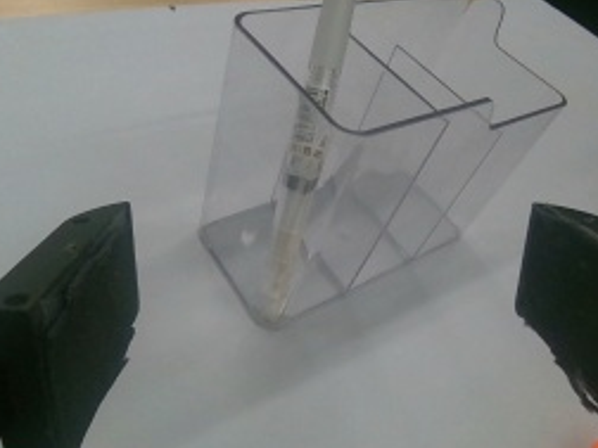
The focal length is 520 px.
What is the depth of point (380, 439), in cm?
18.6
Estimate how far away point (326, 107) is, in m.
0.175
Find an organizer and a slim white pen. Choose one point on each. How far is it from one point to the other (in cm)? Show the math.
Organizer: pixel (440, 112), depth: about 14.6 cm
Slim white pen: pixel (307, 148), depth: about 14.2 cm
Offset across the image: about 3.9 cm
Depth offset = 14.6 - 14.2 = 0.4 cm
Total distance = sqrt(offset across the image^2 + depth offset^2) = sqrt(3.9^2 + 0.4^2) = 3.9 cm
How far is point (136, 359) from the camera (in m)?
0.185
